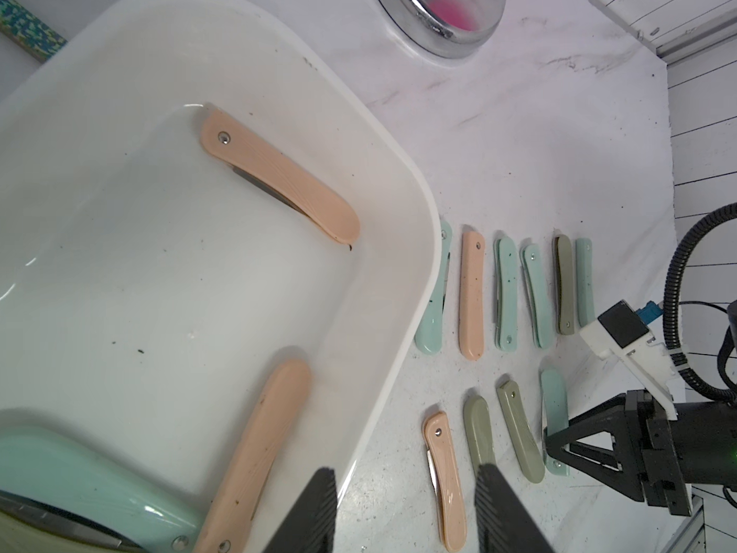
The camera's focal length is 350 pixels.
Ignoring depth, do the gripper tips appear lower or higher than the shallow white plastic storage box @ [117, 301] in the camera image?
lower
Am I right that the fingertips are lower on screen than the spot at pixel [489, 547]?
no
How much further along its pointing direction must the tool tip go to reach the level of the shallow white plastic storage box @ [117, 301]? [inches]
3.0 in
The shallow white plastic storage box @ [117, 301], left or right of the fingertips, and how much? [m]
0.125 m to the left
